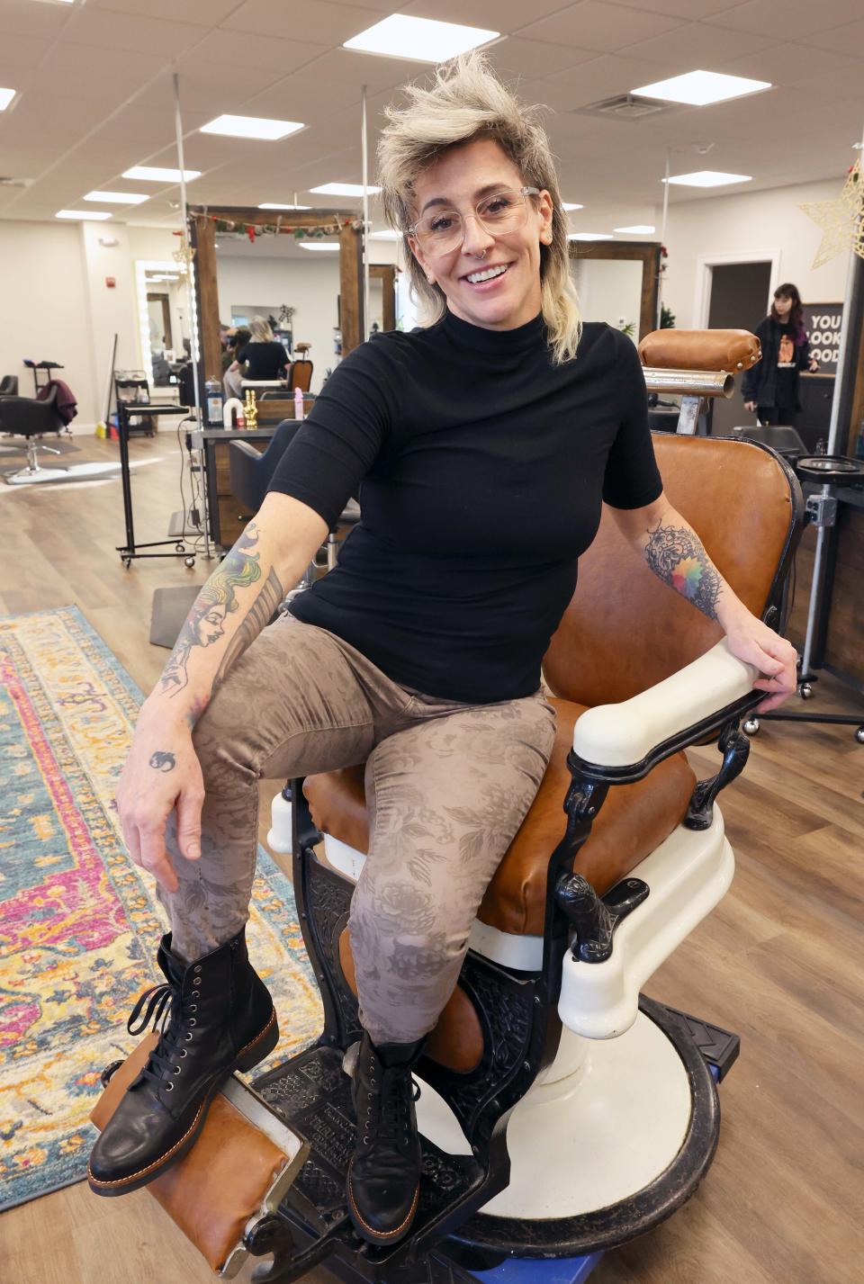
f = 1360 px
Say the depth of the black leather boot at column 183, row 1062.
(a) 1.31 m
(b) 0.75 m
(c) 0.42 m
(a)

Give the depth of the beige patterned pant at column 409, row 805 relative to the camera.
(a) 2.82 m
(b) 0.63 m
(c) 5.98 m
(d) 1.33 m
(d)

Looking at this photo, what's the depth of the clear eyeglasses at column 485, row 215?
(a) 0.26 m
(b) 0.46 m
(c) 1.46 m
(d) 0.82 m
(c)

